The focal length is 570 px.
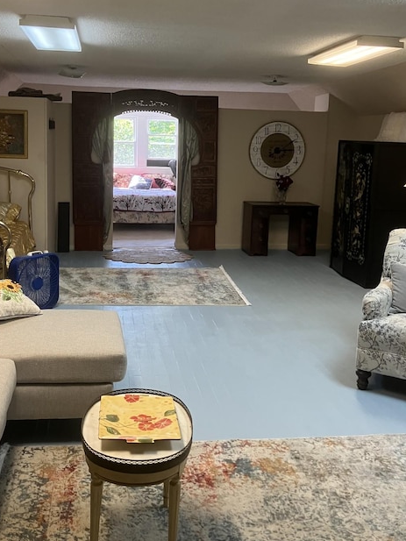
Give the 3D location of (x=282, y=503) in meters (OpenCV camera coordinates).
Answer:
(0.34, 0.99, 2.52)

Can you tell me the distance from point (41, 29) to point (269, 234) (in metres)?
4.82

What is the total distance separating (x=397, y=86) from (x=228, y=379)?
4089 mm

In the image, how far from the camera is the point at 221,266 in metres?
6.99

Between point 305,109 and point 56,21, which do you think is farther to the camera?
point 305,109

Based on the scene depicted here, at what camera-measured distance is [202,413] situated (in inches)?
128

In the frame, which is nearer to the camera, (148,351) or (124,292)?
(148,351)

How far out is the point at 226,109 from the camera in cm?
778

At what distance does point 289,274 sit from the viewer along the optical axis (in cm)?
667

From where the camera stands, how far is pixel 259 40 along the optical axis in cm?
447

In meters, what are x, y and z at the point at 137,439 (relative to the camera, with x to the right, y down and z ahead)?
(-0.23, 0.59, 2.06)

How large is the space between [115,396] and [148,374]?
4.41 ft

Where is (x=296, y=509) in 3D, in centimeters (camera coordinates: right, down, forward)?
(39, 100, 249)

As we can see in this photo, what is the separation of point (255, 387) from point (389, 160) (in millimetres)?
3402

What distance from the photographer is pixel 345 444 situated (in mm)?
3000

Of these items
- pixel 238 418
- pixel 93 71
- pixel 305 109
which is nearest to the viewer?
pixel 238 418

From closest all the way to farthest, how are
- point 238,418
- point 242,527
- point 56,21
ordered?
point 242,527 < point 238,418 < point 56,21

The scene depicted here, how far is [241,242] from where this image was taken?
26.9 feet

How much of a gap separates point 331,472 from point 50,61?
17.5 ft

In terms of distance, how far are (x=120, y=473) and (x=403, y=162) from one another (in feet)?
16.4

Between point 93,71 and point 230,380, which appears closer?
point 230,380

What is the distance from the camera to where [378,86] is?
6.43 m

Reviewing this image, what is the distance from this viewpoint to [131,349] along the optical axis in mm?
4128
